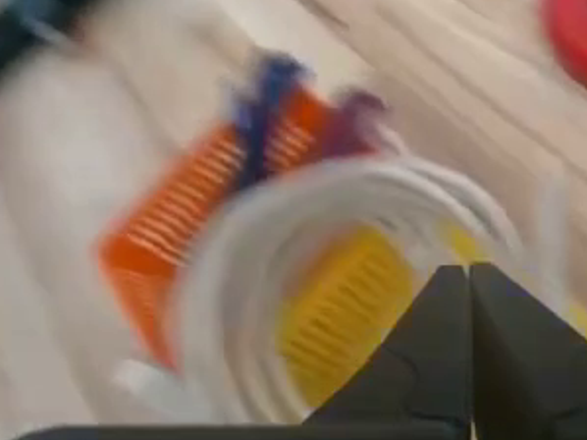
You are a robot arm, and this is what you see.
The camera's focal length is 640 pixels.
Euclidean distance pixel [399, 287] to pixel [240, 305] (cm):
9.1
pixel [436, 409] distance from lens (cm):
6.0
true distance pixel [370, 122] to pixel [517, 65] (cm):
11.8
